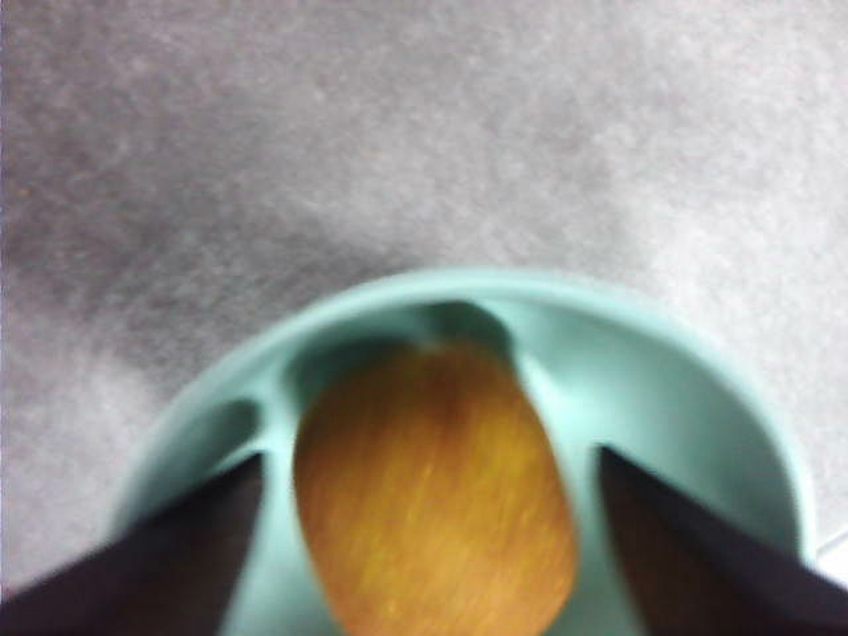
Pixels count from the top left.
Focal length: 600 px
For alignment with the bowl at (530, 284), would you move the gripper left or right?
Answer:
Right.
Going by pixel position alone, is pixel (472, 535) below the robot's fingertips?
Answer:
Yes.
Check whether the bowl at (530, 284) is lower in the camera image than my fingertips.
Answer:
No.
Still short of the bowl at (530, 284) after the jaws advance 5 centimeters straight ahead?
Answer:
No.
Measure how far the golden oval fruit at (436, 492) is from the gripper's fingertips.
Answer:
2.2 centimeters.
